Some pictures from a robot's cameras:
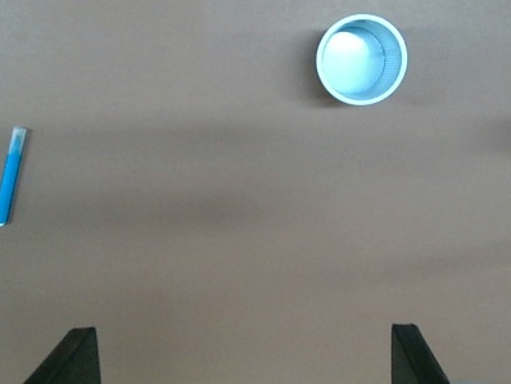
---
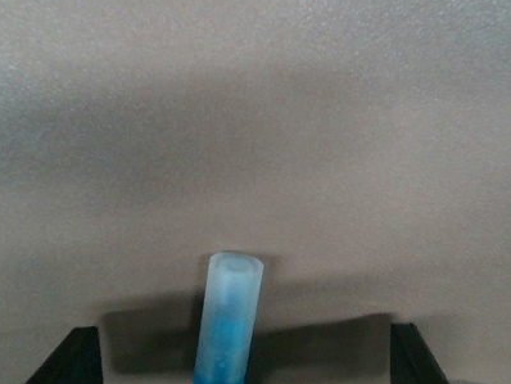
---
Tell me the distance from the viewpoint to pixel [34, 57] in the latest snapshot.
Pixel [34, 57] in the latest snapshot sits about 129 mm away.

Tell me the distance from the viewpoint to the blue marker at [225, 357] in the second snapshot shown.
Close to 144 mm.

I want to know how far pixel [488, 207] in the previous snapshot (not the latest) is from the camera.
Somewhere near 612 mm.

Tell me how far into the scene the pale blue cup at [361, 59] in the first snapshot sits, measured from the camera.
I'd estimate 563 mm.

